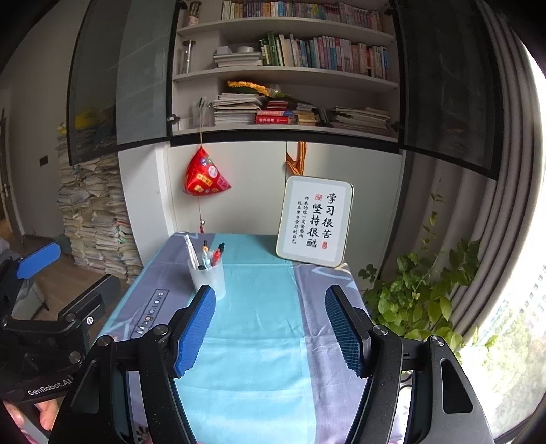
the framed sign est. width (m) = 0.194
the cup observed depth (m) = 0.408
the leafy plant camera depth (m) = 0.536
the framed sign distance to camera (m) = 0.572
